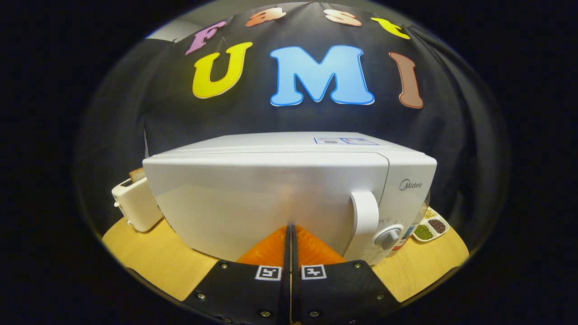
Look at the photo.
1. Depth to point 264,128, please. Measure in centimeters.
Estimated at 48.9 cm.
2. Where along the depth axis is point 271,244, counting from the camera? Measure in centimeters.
10.4 cm or so.
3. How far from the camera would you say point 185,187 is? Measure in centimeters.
It's roughly 13.5 cm from the lens.
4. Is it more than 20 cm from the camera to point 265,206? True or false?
false
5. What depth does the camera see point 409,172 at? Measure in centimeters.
Its depth is about 10.6 cm.
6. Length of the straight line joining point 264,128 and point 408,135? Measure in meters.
0.523 m or so.
